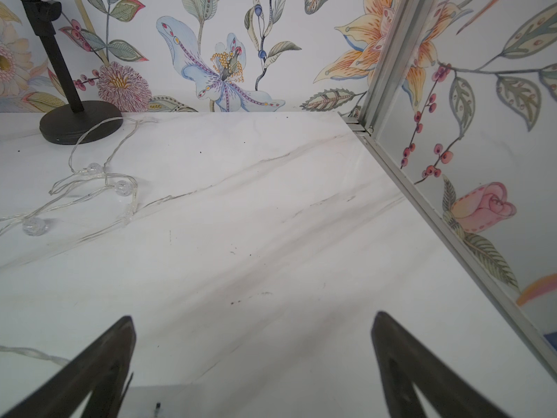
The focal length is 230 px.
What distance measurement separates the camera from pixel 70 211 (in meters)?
0.220

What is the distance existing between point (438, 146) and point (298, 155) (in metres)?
0.209

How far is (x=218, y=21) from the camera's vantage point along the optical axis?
34.2cm

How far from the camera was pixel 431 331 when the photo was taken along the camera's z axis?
0.198 meters

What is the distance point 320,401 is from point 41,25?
1.485 feet

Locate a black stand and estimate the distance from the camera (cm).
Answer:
(80,124), 30.0 cm

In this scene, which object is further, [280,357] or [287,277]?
[287,277]

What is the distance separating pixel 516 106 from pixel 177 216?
0.382m

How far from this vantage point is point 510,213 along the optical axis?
0.961 feet

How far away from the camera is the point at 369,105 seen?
47.5 cm

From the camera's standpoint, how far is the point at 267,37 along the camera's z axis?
37.2 cm

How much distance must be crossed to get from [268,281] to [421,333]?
0.120 m

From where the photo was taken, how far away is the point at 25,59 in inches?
12.38

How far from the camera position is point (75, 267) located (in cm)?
18.3

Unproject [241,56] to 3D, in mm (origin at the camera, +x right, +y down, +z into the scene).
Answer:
(-64, -240, 381)

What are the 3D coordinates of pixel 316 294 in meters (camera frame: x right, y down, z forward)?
(0.031, 0.067, 0.204)

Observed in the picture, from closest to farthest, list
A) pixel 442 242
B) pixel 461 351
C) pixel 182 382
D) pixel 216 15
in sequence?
pixel 182 382
pixel 461 351
pixel 442 242
pixel 216 15

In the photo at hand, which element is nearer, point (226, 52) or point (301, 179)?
point (301, 179)
